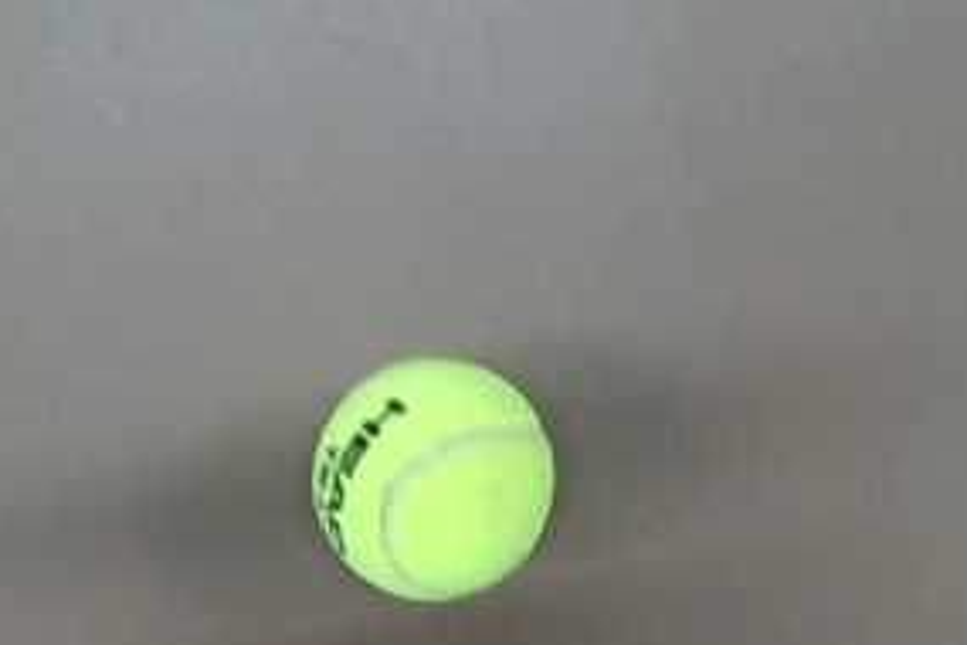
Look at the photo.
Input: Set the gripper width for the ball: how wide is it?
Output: ~0.061 m
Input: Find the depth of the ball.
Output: ~0.321 m
